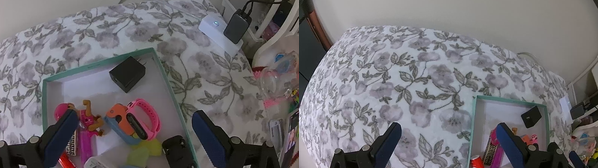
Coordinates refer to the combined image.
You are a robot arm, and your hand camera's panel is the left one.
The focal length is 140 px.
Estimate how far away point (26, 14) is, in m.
0.363
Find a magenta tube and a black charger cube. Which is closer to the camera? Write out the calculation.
Magenta tube: at (86, 150), depth ~ 19.2 cm
Black charger cube: at (128, 74), depth ~ 23.6 cm
Compare the depths: 19.2 < 23.6
Closer to the camera: magenta tube
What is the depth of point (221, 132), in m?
0.072
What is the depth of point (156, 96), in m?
0.241
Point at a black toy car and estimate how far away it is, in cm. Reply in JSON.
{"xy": [179, 158], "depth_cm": 16.5}
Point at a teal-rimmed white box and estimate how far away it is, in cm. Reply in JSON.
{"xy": [155, 79], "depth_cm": 25.6}
